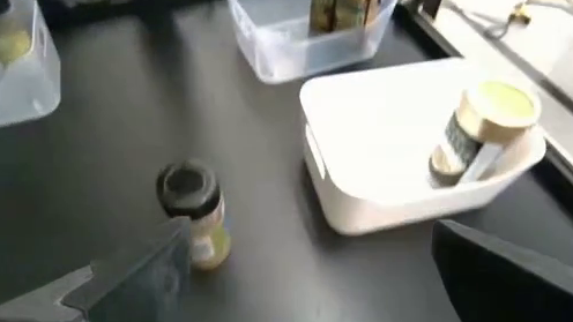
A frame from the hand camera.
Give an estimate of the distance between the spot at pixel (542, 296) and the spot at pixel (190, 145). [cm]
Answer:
39.6 centimeters
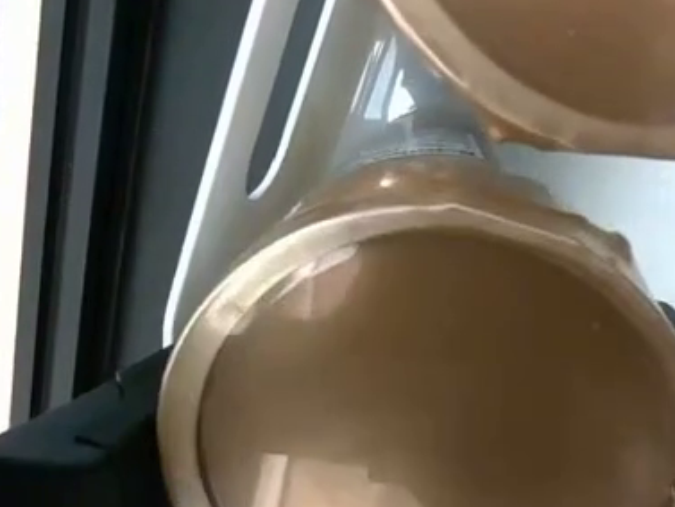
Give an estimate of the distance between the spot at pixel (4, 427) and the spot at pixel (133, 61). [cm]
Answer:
11.8 centimeters
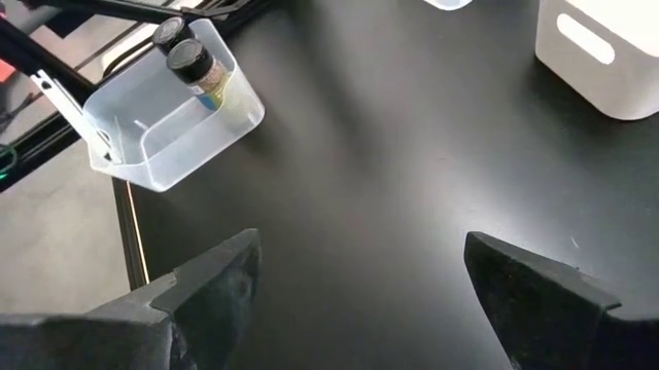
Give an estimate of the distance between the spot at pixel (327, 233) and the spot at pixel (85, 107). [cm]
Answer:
36.3 centimeters
